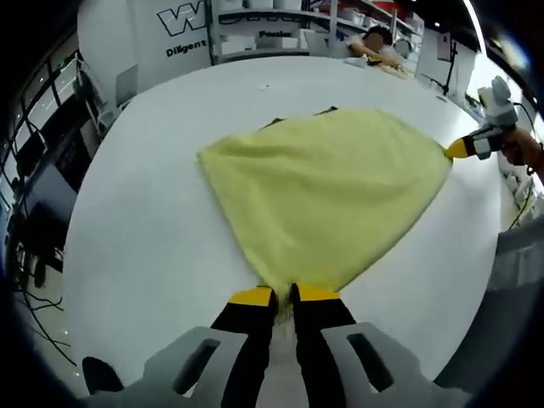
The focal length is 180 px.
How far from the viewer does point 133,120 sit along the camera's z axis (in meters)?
0.358

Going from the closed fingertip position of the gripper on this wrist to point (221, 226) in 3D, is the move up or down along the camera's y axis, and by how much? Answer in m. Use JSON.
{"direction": "up", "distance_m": 0.031}

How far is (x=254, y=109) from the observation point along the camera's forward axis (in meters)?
0.299

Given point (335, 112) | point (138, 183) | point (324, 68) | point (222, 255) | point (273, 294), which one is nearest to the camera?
point (273, 294)

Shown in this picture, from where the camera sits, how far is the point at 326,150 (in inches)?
8.03

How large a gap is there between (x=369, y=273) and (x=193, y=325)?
5.85 inches

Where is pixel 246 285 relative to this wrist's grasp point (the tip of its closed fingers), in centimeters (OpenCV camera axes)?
(-2.1, 1.1, 0.3)

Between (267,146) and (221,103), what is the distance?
0.739 feet

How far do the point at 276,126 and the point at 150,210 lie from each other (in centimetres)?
20.0

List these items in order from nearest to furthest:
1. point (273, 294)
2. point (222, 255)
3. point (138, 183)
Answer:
point (273, 294) → point (222, 255) → point (138, 183)

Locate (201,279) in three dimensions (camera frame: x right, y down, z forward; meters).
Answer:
(-0.062, 0.061, 0.129)

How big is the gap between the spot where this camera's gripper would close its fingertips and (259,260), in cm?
1.7

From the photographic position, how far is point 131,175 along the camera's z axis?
208mm

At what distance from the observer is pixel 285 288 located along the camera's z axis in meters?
0.121

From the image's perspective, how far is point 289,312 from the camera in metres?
0.110

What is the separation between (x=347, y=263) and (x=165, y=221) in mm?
178

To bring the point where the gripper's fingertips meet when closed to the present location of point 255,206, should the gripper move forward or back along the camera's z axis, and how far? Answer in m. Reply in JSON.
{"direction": "forward", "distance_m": 0.038}

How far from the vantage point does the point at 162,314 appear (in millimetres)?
108

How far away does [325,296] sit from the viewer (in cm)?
8.9

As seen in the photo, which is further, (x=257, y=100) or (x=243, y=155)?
(x=257, y=100)

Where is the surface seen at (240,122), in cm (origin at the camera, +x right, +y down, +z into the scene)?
(-6.0, -13.4, 26.8)

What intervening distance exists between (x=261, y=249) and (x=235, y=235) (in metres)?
0.027

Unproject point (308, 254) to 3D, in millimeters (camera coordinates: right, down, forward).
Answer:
(26, 39, 138)

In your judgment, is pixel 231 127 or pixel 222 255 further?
pixel 231 127

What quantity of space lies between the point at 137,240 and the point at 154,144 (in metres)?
0.194

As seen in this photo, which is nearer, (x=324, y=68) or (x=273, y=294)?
(x=273, y=294)

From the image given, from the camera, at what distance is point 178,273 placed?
13.1 centimetres
